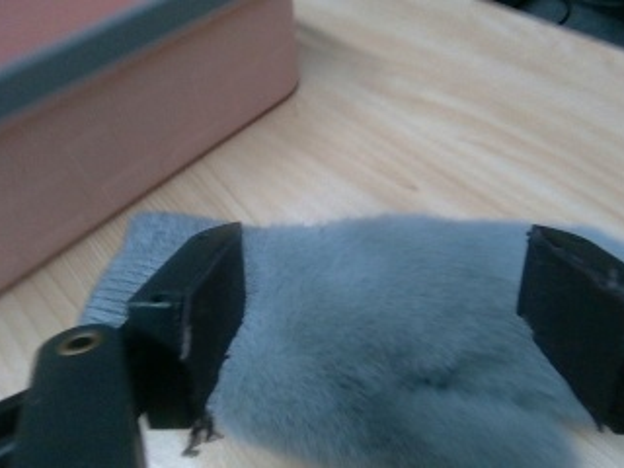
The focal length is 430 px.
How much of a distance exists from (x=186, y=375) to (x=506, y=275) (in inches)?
4.56

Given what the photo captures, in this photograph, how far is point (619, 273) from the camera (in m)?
0.07

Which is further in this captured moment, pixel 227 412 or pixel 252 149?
pixel 252 149

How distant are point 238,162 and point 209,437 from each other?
14.3cm

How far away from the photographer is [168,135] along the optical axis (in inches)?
8.54

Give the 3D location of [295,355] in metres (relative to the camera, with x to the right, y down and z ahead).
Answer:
(-0.005, 0.040, 0.139)

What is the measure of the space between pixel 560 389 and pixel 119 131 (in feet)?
0.67

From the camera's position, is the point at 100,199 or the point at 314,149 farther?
the point at 314,149

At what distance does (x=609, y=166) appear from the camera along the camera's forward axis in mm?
211

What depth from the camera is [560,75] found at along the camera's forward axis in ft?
0.85

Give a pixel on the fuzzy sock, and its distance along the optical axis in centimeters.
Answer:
[387, 342], 13.8 centimeters

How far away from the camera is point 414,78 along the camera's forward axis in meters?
0.27

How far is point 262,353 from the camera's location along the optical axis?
5.54 inches

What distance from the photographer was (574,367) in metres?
0.08

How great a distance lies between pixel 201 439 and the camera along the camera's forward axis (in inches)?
5.92

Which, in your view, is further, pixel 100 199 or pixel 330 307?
pixel 100 199

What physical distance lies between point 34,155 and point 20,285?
6.8cm

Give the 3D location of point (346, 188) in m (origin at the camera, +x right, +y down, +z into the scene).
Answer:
(0.018, -0.024, 0.221)
